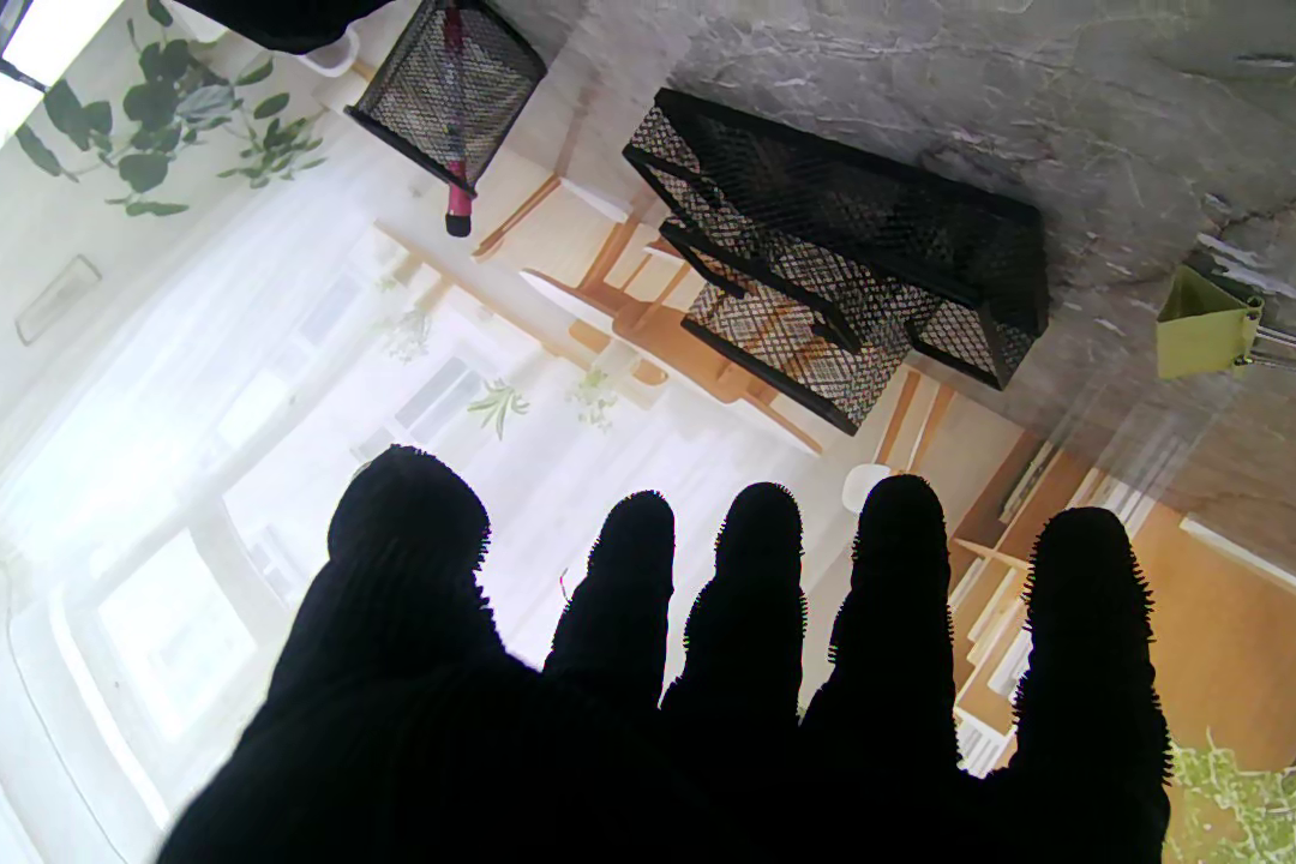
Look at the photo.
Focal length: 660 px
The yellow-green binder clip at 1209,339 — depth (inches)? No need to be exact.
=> 9 inches
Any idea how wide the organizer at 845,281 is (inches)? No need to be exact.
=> 5 inches
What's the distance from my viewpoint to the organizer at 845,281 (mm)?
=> 288 millimetres
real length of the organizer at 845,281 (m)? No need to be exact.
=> 0.19 metres
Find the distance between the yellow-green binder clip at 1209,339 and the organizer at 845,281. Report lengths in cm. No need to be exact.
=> 14 centimetres
